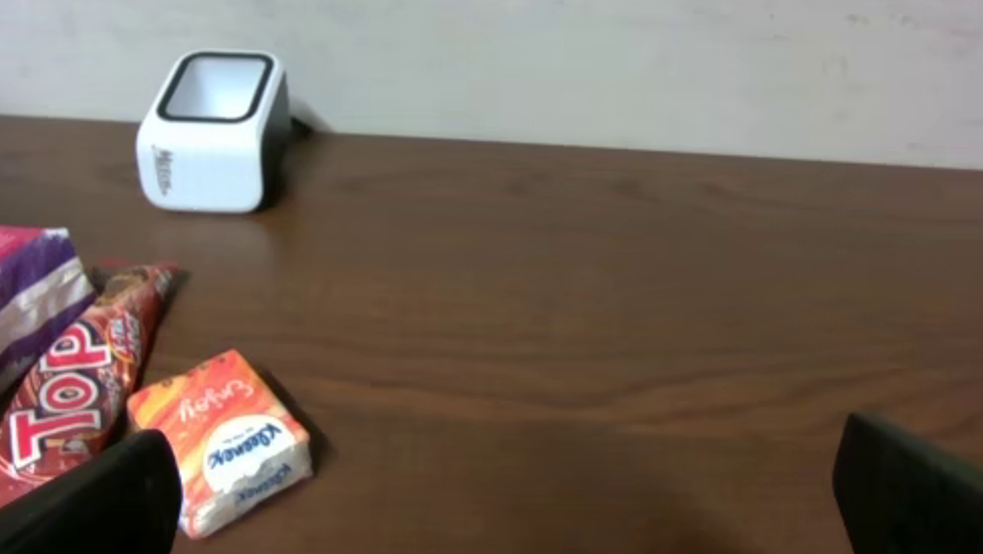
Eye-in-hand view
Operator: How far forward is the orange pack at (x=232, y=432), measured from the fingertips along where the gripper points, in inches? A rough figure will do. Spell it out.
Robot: five inches
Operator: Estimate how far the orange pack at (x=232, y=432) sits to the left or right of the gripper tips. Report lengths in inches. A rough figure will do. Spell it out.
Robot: left: four inches
